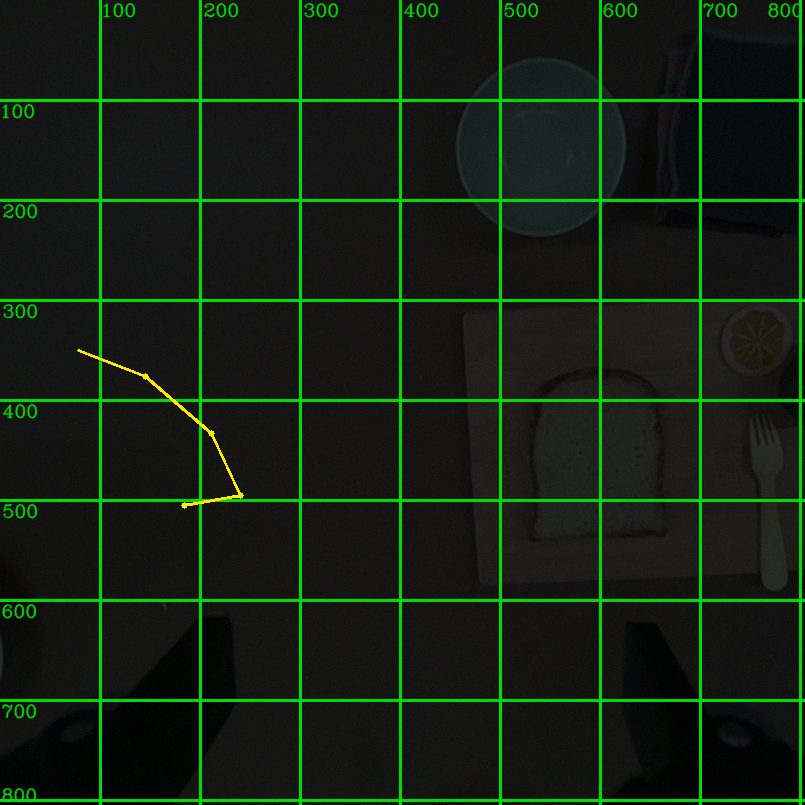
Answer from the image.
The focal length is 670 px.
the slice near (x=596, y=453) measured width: 10.9 centimetres
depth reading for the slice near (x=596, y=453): 55.2 centimetres
